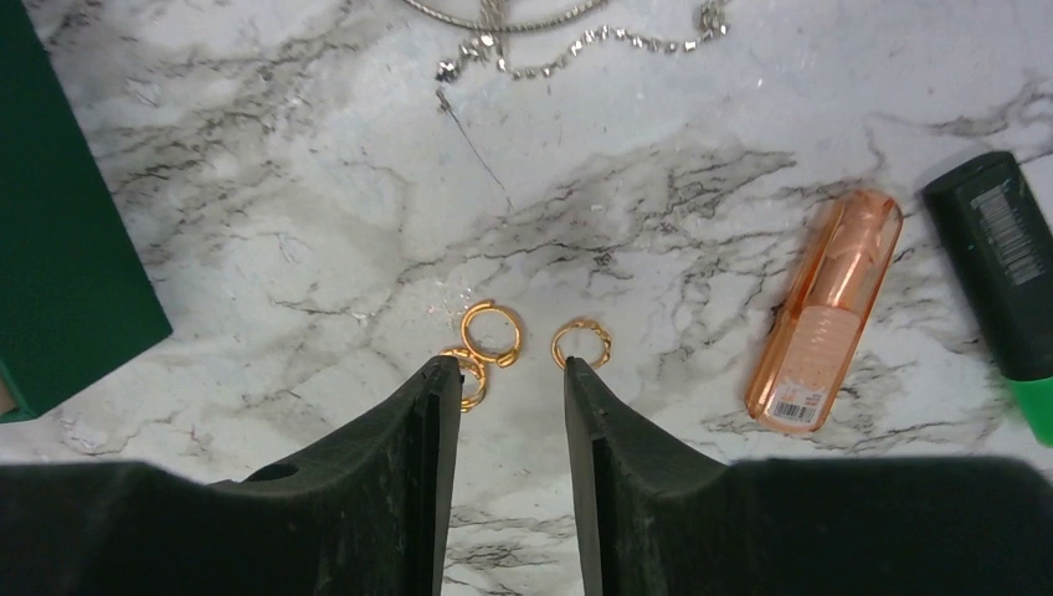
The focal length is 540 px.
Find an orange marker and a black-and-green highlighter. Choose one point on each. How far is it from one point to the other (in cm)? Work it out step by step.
Orange marker: at (826, 311), depth ≈ 17.2 cm
Black-and-green highlighter: at (1003, 267), depth ≈ 16.2 cm
Offset in the image plane ≈ 5.1 cm
Depth offset = 17.2 - 16.2 = 1.0 cm
Distance = sqrt(offset in the image plane^2 + depth offset^2) = sqrt(5.1^2 + 1.0^2) = 5.2 cm
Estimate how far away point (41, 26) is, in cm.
16.8
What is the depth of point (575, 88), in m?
0.164
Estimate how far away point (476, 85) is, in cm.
16.6
